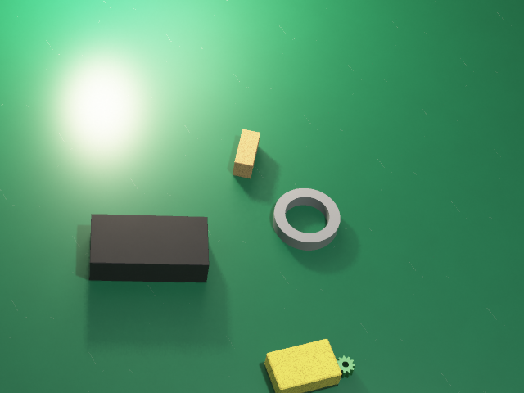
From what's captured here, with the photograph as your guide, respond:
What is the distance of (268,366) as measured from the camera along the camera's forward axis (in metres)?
2.125

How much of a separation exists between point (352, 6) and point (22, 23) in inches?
25.00

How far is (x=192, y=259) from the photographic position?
2191mm

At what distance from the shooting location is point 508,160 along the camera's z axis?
2.461m

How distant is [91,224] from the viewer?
7.245ft

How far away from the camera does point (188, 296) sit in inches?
86.98

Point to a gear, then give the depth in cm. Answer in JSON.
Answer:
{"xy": [345, 366], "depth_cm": 216.0}

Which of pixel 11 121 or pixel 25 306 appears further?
pixel 11 121

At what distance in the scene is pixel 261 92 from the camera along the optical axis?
98.04 inches

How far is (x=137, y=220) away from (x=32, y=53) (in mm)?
452

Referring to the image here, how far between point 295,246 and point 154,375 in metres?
0.342

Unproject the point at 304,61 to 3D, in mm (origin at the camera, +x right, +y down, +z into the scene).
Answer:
(80, -252, 2547)

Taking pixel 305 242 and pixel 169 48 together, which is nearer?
pixel 305 242

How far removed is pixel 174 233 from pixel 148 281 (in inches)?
3.48

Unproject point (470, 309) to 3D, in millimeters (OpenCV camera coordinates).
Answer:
(346, 187, 2258)

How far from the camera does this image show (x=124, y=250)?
2185 millimetres

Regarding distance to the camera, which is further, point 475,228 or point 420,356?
point 475,228

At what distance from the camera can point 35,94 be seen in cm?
242.6
